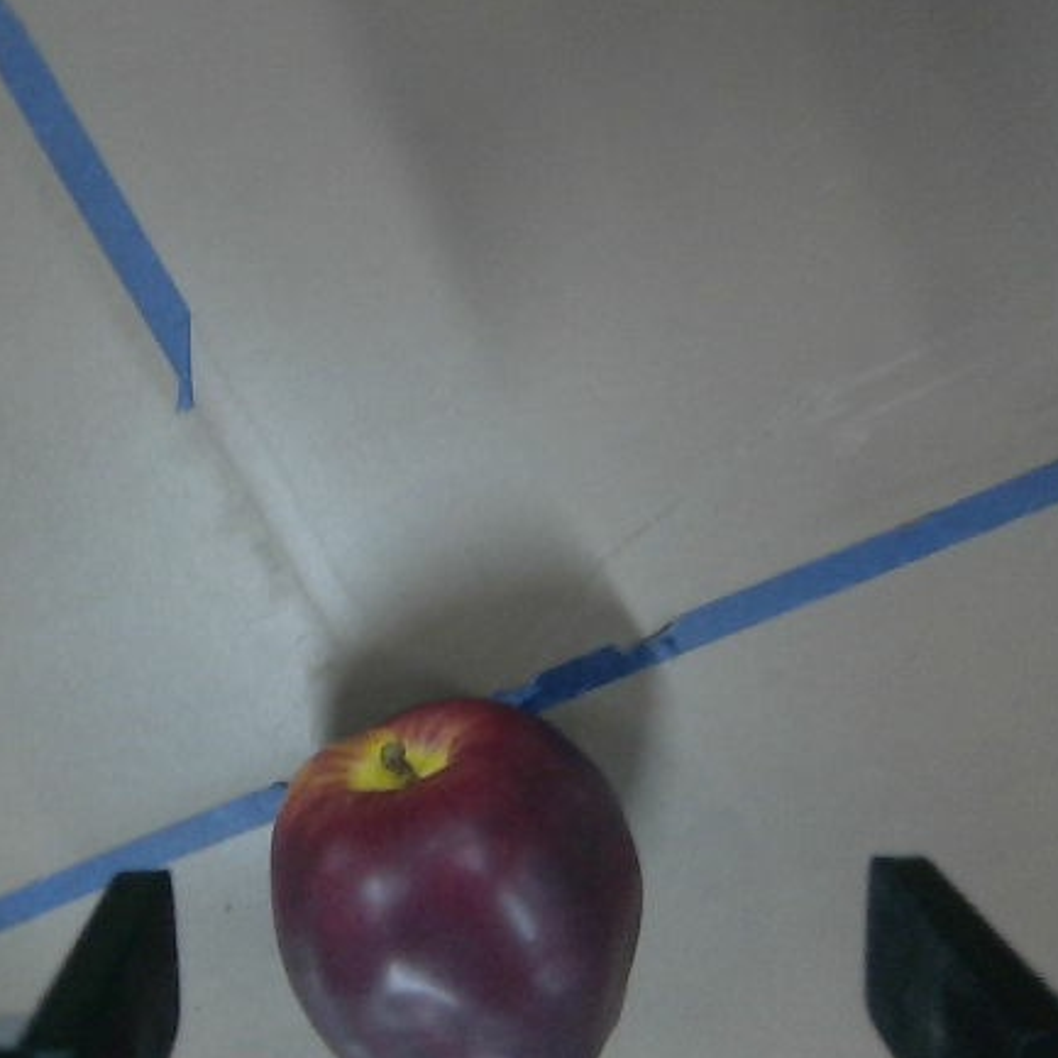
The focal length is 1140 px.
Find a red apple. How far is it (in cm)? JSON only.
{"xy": [455, 856], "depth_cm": 20.6}
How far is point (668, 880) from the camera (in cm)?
27.4
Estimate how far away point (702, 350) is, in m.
0.22
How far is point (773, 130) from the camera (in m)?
0.21
